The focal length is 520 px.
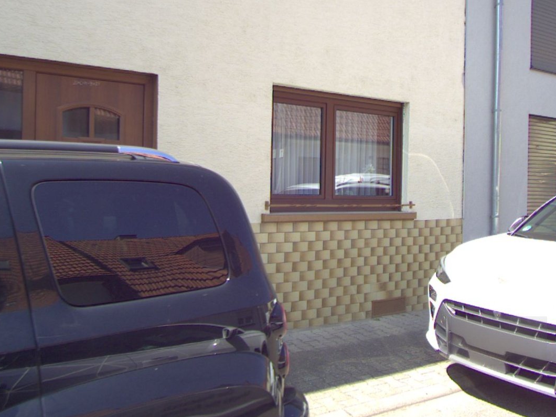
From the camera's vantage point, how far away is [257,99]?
17.0 ft

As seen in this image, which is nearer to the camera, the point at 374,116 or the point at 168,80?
the point at 168,80

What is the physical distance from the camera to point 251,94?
16.9ft

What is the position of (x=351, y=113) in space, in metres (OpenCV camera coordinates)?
(0.93, -1.17, 6.59)

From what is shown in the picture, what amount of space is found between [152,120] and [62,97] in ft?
2.58

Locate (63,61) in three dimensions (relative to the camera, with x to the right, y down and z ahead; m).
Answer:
(-1.83, -1.20, 4.29)

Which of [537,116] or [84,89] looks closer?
[84,89]

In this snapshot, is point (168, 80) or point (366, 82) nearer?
point (168, 80)

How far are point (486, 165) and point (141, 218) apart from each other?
6423 mm

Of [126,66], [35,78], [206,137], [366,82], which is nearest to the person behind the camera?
[35,78]

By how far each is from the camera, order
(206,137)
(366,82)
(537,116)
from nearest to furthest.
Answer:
(206,137)
(366,82)
(537,116)

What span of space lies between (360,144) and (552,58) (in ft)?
12.9

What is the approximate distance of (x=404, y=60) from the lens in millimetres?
6314

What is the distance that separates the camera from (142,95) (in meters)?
4.70

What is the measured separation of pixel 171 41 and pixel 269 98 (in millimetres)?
1253

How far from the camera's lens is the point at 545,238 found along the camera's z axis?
4.27 metres

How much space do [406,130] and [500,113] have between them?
1.95 meters

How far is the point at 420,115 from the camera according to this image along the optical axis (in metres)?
6.45

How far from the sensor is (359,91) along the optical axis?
19.5 ft

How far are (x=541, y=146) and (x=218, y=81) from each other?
225 inches

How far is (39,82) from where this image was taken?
165 inches

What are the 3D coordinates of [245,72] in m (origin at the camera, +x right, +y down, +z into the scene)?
(-0.33, -1.31, 5.10)

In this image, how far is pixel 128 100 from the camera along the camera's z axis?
15.1 feet
